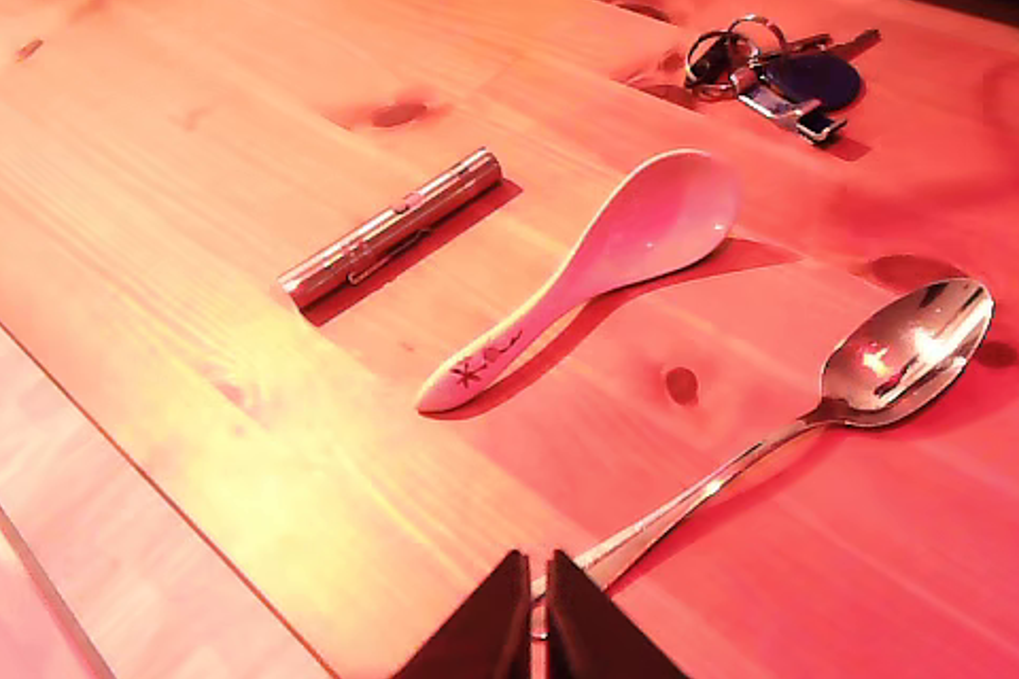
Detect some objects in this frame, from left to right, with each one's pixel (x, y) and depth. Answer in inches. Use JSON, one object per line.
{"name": "white ceramic spoon", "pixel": [676, 209], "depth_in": 14.9}
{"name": "metal spoon", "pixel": [916, 346], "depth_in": 12.7}

